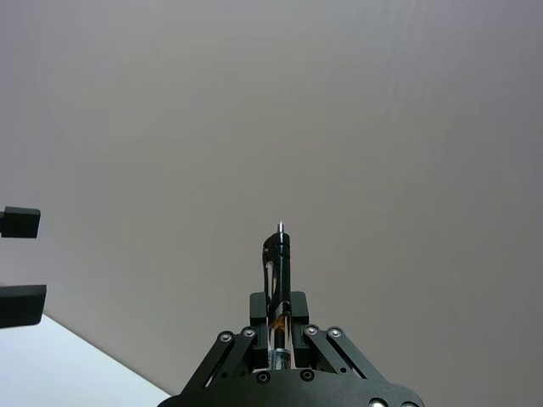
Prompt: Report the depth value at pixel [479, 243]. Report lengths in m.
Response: 0.250 m

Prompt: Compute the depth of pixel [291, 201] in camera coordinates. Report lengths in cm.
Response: 30.6 cm

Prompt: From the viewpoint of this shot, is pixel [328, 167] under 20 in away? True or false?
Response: true

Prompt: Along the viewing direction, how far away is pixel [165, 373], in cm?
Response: 35.0 cm

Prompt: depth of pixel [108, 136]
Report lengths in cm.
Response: 39.3 cm

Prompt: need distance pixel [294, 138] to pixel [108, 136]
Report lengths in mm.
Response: 231 mm

